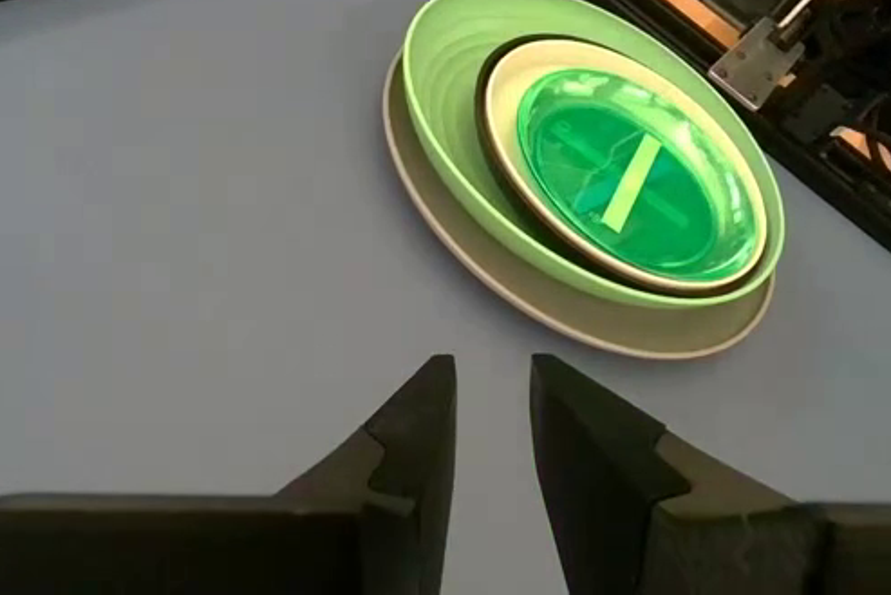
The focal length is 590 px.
Prompt: Does the large light green plate seen at (x=488, y=13) need to move down or up in the image so that it reaches the large grey plate seen at (x=656, y=333)?
Response: down

Prompt: If the large light green plate seen at (x=488, y=13) stays put, which way does the large grey plate seen at (x=656, y=333) go to reach it, right or left?
Response: left

